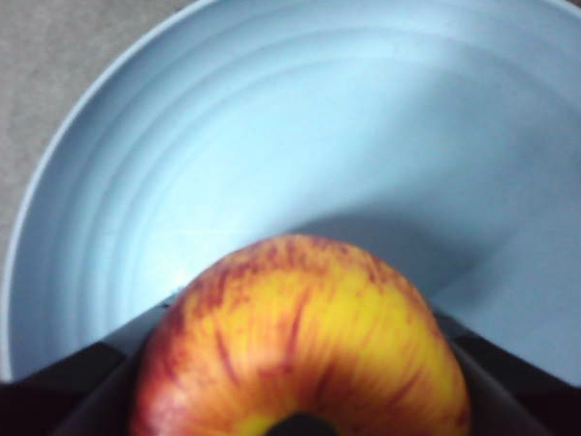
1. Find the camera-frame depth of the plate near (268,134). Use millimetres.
129 millimetres
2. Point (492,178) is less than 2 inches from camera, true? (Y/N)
N
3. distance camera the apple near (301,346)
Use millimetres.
70 millimetres
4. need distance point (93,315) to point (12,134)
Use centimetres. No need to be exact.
7 centimetres
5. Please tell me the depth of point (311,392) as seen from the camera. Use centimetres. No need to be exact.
7 centimetres
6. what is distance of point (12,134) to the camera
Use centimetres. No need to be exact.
14 centimetres
